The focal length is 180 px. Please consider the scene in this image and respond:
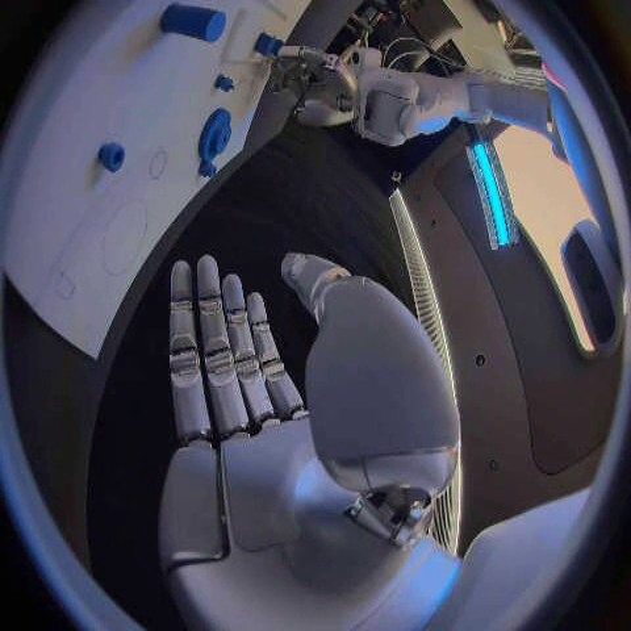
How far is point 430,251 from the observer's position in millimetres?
1964

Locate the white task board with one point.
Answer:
[79, 158]

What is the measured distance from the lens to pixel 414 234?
7.554 feet

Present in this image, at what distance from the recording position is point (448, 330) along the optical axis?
150.6 centimetres

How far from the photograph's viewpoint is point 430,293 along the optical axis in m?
1.844

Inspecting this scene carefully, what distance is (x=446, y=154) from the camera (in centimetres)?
184.4

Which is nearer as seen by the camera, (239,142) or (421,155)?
(239,142)

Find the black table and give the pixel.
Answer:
(316, 197)

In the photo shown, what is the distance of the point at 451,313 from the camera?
5.001 ft

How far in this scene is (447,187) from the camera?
180.3cm

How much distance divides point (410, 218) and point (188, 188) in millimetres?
3094

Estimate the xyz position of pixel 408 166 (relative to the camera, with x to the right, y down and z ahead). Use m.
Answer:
(1.798, -2.212, 2.533)

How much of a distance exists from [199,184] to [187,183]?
41 mm

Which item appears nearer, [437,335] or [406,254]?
[437,335]

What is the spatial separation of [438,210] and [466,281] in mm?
1032

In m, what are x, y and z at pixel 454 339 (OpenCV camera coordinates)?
(1.439, 0.196, 1.425)

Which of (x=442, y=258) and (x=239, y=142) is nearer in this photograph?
(x=239, y=142)

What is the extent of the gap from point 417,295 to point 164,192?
2.456 meters

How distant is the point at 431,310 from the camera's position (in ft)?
5.818
